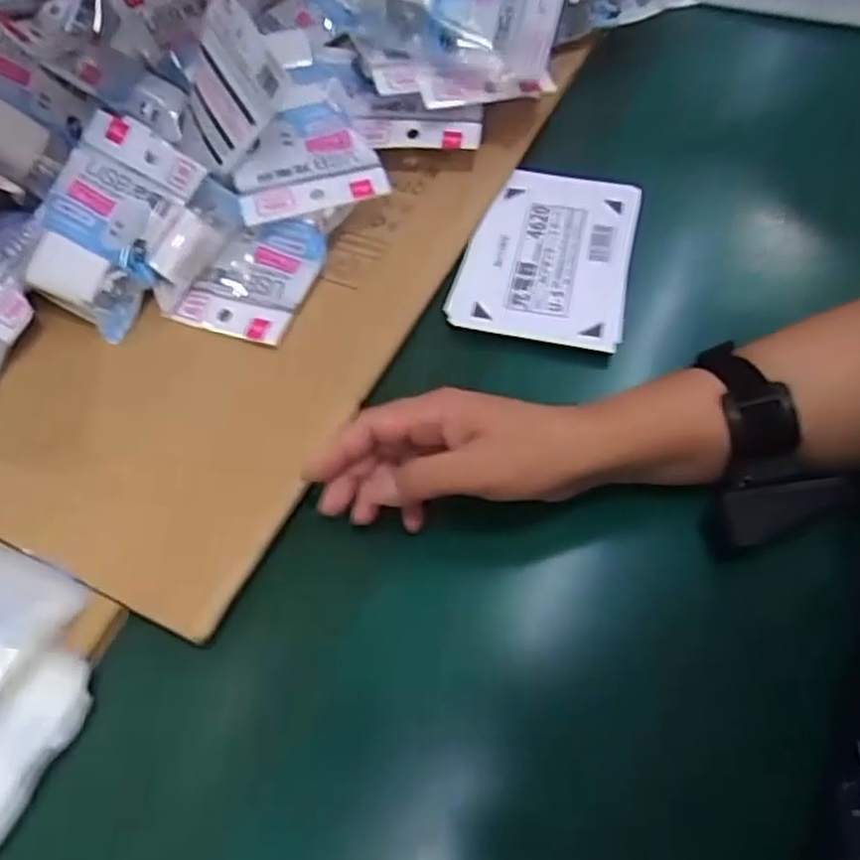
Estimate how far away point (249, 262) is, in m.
0.480
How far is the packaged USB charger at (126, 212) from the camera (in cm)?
50.2
